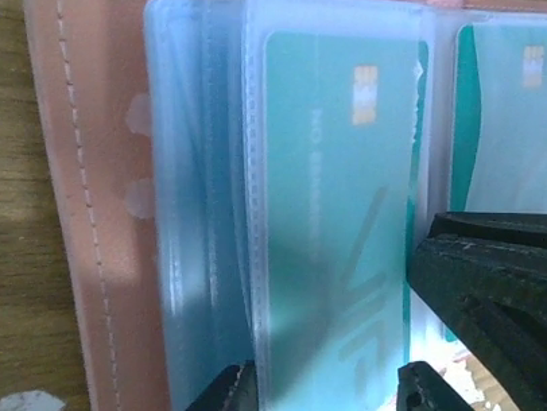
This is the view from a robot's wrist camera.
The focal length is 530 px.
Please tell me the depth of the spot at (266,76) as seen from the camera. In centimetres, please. Roughly 8.0 centimetres.
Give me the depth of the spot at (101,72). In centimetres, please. Roughly 8.5 centimetres.
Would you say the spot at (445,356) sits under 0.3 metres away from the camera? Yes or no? Yes.
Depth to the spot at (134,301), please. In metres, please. Roughly 0.095 metres.
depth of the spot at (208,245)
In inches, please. Roughly 3.5 inches.
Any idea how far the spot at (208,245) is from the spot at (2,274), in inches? Roughly 1.2 inches.
